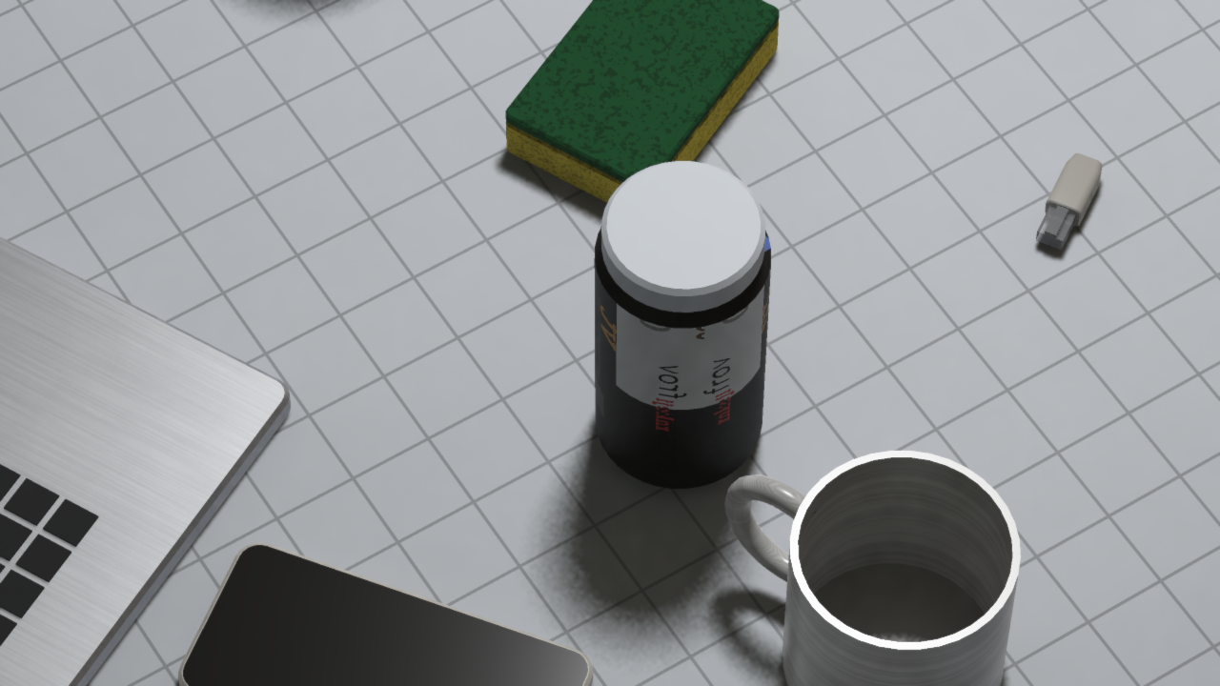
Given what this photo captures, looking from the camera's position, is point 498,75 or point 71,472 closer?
point 71,472

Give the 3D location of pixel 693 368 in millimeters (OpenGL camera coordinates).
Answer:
(32, -10, -1725)

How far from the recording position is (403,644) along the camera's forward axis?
5.768 feet

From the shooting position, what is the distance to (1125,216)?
1880 millimetres

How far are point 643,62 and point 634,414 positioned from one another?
0.194 metres

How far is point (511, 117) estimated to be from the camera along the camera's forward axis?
73.77 inches

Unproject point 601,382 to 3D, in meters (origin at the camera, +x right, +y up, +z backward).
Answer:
(-0.003, -0.016, -1.771)

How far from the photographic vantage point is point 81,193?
1886mm

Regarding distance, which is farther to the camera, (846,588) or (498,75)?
(498,75)

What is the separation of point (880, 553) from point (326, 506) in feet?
0.736

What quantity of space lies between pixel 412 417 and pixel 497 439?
3.6 cm

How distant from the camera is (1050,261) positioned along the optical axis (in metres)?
1.867

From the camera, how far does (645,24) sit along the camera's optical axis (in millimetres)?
1900

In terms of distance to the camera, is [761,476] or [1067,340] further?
[1067,340]

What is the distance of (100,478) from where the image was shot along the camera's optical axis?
179.5cm

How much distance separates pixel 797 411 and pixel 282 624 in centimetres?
23.1

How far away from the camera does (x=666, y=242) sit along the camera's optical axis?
1698mm
